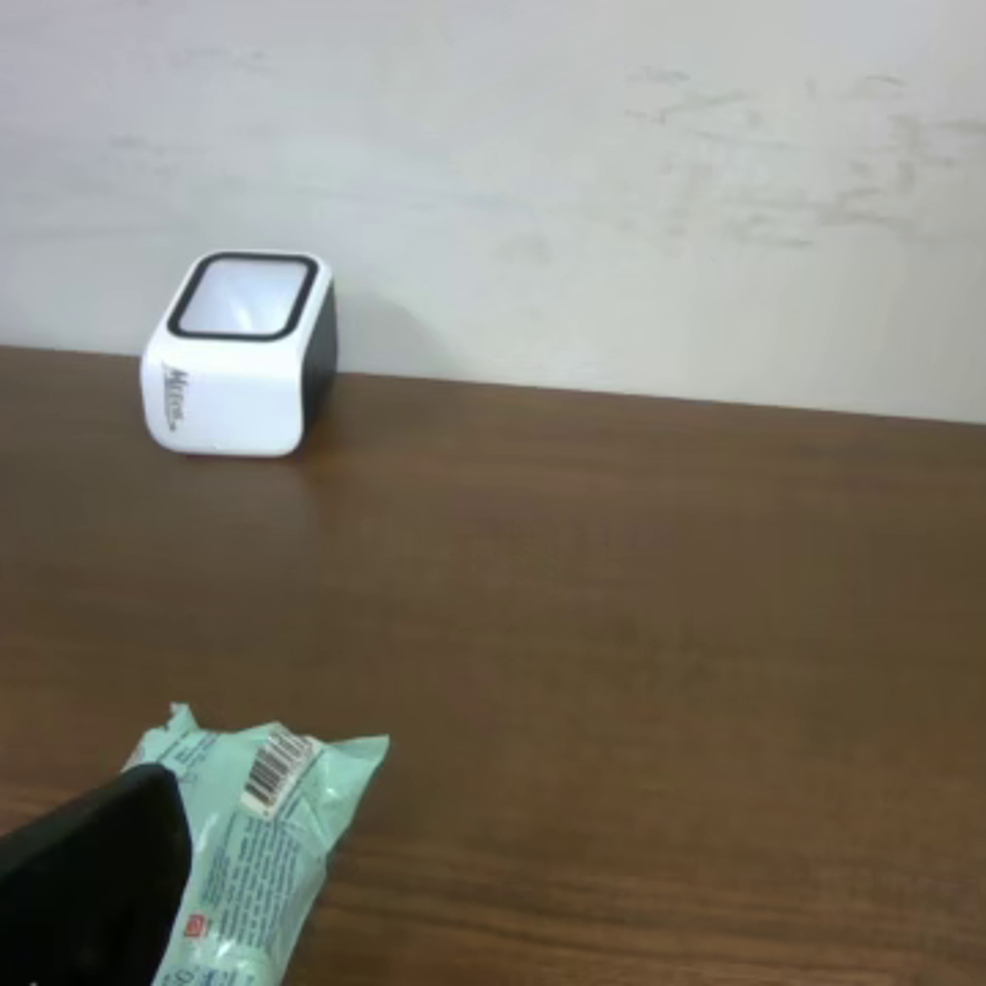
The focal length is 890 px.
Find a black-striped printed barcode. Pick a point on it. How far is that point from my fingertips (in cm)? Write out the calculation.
Where the fingertips would meet: at (614, 816), depth ≈ 9.5 cm
Black-striped printed barcode: at (286, 751), depth ≈ 26.8 cm
Forward = object depth − fingertip depth = 26.8 − 9.5 = 17.3 cm
Right of the fingertips ≈ -10.0 cm
Down from the fingertips ≈ 4.5 cm
Straight-line distance = √(forward² + right² + down²) = √(17.3² + (-10.0)² + 4.5²) = 20.5 cm
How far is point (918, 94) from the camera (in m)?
0.530
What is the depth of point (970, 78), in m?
0.523
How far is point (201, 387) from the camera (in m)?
0.500
